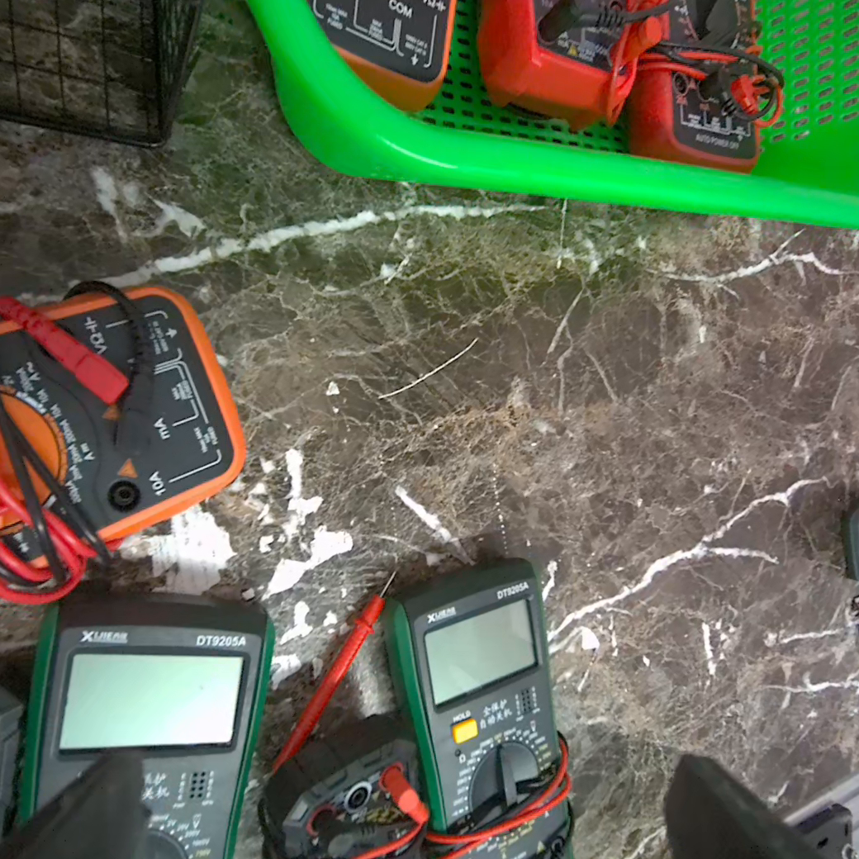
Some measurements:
Which side of the green-edged multimeter at (150, 676) is its far side from the gripper, right or left, as the camera sees it?
=> left
If this photo were rotated 180 degrees, would the green-edged multimeter at (150, 676) end up right of centre?
=> yes
